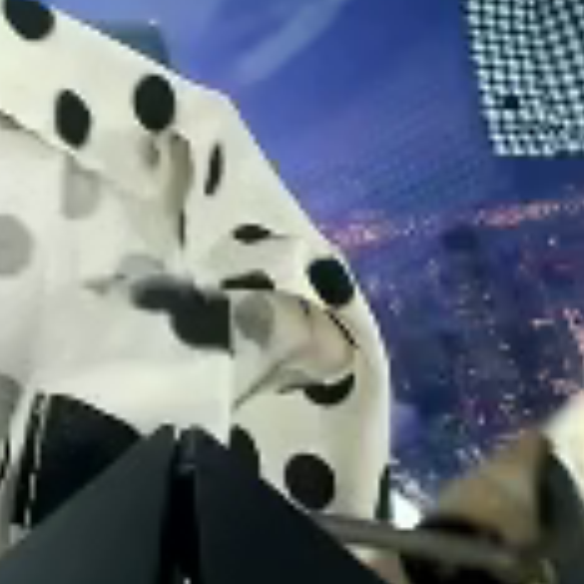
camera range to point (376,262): 63.2 centimeters
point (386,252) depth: 64.1 centimeters
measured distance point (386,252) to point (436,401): 8.2 centimeters
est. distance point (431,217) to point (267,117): 11.9 centimeters
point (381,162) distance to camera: 65.5 centimeters
